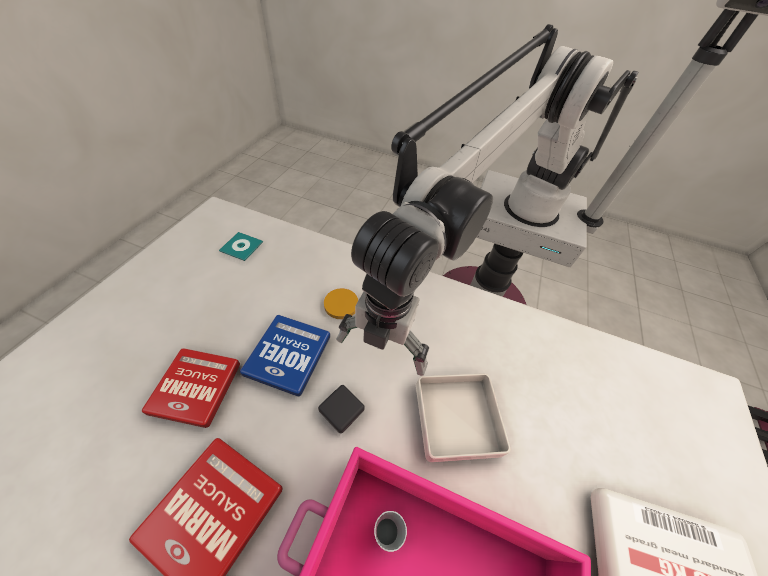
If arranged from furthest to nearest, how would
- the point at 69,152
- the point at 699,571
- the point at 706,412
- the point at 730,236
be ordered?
the point at 730,236 → the point at 69,152 → the point at 706,412 → the point at 699,571

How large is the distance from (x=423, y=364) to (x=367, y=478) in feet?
1.062

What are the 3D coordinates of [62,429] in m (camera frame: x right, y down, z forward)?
(-0.689, 0.303, 0.683)

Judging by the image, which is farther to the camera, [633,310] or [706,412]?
[633,310]

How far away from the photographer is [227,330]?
857mm

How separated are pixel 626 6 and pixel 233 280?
2451 mm

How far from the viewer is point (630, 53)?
6.086ft

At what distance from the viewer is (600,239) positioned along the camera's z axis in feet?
7.807

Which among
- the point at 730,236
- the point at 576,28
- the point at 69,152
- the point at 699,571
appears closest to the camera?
the point at 699,571

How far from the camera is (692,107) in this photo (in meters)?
1.919

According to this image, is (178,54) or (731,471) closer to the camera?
(731,471)

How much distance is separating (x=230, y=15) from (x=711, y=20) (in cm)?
287.1

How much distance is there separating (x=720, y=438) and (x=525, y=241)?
69.7 centimetres

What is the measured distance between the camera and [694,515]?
671 mm

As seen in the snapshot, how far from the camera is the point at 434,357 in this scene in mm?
853

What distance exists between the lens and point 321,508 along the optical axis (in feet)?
1.755

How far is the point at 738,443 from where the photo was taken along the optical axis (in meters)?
0.771

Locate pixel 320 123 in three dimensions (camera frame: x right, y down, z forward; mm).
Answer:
(-588, -1523, 2949)

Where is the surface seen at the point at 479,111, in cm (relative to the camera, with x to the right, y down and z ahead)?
(71.2, -131.5, 237.4)

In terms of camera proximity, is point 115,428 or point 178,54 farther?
point 178,54

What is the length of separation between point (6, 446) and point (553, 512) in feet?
3.724

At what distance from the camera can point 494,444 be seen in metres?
0.724

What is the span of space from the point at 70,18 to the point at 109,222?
3.255 ft
